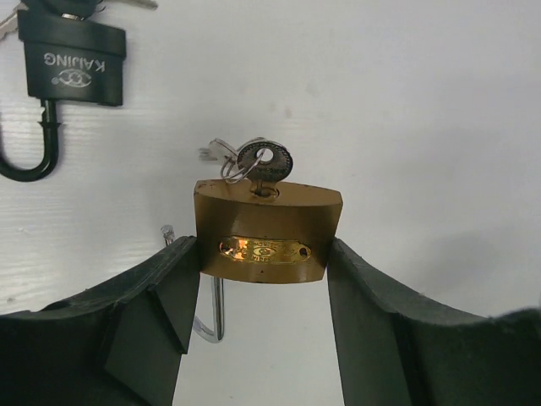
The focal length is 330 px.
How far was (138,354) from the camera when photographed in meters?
0.08

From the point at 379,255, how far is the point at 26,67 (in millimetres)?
341

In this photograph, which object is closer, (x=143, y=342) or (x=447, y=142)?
(x=143, y=342)

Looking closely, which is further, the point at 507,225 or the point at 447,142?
the point at 507,225

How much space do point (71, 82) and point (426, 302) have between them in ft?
0.73

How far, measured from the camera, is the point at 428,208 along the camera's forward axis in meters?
0.38

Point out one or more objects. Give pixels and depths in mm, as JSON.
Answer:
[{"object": "key", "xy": [265, 160], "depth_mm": 136}, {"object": "brass padlock", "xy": [265, 226], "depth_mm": 126}, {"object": "black KAIJING padlock", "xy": [75, 59], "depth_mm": 196}]

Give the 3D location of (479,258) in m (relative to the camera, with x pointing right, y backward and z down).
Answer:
(0.277, -0.442, 0.070)

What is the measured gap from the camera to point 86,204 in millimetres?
236

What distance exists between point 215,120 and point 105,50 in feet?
0.29

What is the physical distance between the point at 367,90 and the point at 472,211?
0.737ft

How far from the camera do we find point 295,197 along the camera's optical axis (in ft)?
0.42

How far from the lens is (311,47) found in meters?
0.29

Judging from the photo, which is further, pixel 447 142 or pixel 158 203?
pixel 447 142

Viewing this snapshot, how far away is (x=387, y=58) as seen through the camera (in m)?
0.32

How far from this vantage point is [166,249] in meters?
0.12

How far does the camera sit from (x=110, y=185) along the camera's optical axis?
9.46 inches

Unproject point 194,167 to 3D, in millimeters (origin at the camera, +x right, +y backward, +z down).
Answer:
(-63, -263, -31)
